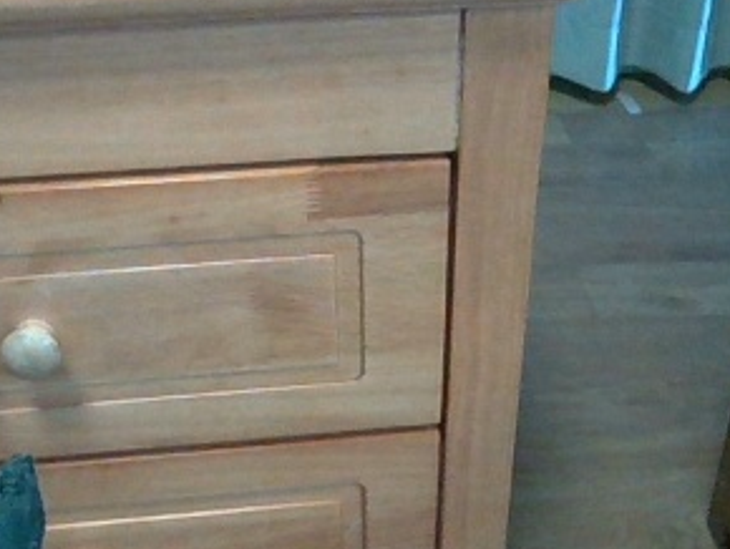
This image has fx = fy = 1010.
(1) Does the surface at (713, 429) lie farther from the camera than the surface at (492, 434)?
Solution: Yes
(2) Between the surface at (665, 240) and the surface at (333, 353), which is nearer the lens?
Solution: The nearer one is the surface at (333, 353).
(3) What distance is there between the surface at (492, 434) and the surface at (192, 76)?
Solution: ~23.6 centimetres
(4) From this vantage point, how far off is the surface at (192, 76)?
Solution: That's 38.4 centimetres.
